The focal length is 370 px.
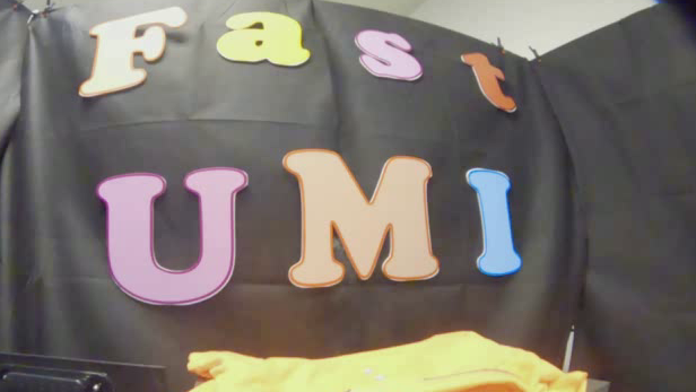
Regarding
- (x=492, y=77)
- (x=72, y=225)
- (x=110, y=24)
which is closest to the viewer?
(x=72, y=225)

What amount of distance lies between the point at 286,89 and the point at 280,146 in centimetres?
17.0

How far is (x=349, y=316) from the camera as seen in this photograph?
0.67 meters

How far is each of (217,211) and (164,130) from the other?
0.24 metres

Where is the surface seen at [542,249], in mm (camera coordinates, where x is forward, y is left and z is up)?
(889, -531, -120)

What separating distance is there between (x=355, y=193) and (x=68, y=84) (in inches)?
28.02

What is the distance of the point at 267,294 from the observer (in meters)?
0.65

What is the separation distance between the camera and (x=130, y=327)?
561 millimetres

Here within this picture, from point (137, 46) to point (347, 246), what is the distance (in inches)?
28.23

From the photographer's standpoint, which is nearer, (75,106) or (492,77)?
(75,106)

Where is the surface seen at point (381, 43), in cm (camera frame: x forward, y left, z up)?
(94.2, -11.9, 48.3)

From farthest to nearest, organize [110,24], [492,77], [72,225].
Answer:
[492,77], [110,24], [72,225]

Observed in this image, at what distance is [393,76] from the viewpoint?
0.91m

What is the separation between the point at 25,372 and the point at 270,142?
63.7 cm

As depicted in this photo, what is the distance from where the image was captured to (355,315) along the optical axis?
0.68 m

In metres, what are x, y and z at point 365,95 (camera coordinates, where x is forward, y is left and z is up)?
(0.852, -0.053, 0.273)

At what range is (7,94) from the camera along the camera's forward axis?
1.780ft

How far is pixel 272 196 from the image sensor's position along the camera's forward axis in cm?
69.9

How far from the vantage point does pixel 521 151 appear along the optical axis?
0.97m

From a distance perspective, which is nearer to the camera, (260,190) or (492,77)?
(260,190)

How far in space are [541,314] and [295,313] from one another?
2.120 ft

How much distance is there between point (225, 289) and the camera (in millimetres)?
631

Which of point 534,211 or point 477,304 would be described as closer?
point 477,304
